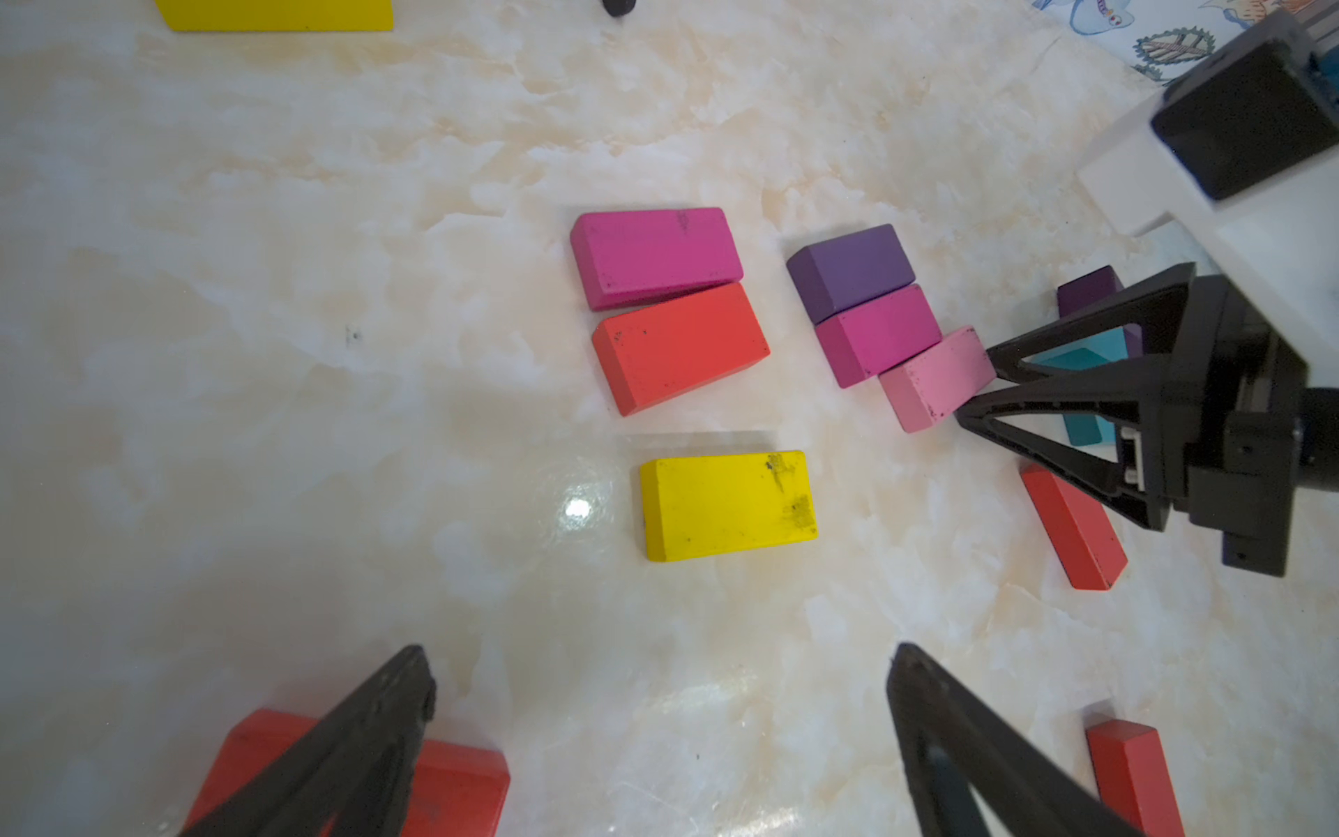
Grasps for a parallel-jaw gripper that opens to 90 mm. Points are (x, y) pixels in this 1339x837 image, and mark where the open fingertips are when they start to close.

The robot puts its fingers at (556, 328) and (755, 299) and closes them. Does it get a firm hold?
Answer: Yes

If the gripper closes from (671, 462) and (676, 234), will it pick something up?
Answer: No

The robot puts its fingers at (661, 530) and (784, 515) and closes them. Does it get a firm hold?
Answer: No

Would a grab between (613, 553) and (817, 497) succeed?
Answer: Yes

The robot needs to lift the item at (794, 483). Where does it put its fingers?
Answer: [[713, 428], [734, 587]]

